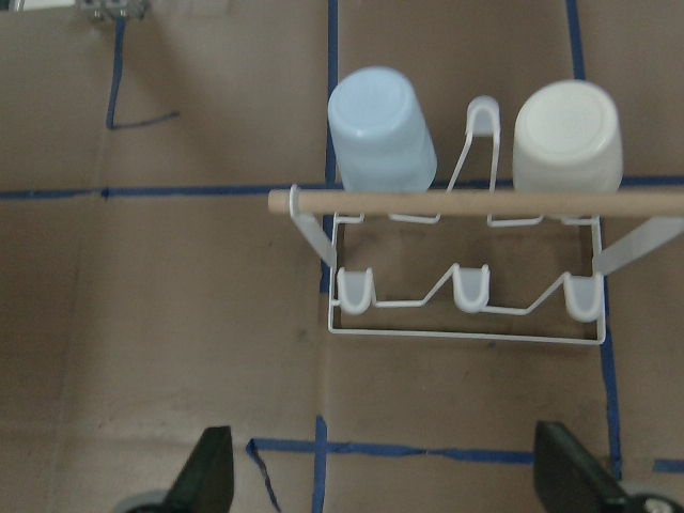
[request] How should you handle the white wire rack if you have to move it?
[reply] Grip it gently by its frame and keep it steady so that nothing on it falls off.
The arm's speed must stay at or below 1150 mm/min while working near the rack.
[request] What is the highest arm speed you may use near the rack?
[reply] You may move the arm at up to 1150 mm/min near the rack.
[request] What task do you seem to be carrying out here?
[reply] It looks like you are placing cups on a rack or taking them off it.
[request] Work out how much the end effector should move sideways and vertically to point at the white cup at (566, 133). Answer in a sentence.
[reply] It needs 4.9 inches right and 4.6 inches up.
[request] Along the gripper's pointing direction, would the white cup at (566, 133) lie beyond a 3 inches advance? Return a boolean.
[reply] True
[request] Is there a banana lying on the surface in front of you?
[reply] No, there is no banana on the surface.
